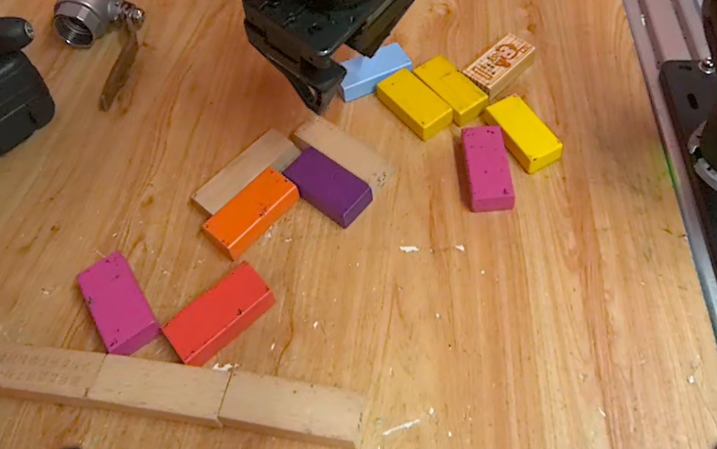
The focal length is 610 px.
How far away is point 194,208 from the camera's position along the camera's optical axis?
1.460 feet

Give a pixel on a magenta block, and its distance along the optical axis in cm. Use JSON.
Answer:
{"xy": [118, 302], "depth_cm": 39.4}

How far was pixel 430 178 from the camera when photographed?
0.44 metres

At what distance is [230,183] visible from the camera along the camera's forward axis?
1.435ft

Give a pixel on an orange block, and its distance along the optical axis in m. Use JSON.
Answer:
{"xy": [250, 212], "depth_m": 0.422}

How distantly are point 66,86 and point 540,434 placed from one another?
45.0cm

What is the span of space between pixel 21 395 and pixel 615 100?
1.444 feet

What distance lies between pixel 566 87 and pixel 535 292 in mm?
178

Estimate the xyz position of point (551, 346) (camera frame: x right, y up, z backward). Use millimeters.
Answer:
(114, -64, -363)

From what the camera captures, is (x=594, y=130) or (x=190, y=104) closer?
(x=594, y=130)

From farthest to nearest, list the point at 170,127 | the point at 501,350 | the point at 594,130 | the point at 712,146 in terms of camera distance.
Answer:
1. the point at 170,127
2. the point at 594,130
3. the point at 712,146
4. the point at 501,350

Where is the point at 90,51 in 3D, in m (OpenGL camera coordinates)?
(-0.241, 0.149, -0.552)

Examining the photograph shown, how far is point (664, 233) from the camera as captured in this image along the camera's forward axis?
39.4 cm

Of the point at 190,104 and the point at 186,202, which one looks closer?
the point at 186,202

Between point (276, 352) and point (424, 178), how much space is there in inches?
5.93

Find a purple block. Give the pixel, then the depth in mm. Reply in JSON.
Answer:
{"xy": [328, 185], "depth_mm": 425}

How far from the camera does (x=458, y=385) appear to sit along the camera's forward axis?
0.36m

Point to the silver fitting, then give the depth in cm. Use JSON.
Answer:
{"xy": [92, 19], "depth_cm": 53.3}

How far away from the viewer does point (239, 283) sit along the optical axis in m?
0.39

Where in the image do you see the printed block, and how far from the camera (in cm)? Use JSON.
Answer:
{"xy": [499, 63], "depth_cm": 47.0}

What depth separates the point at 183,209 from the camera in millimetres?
446

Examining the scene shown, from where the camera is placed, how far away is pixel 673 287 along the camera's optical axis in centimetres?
37.4

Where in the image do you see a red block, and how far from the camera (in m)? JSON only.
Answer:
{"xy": [218, 312], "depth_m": 0.383}
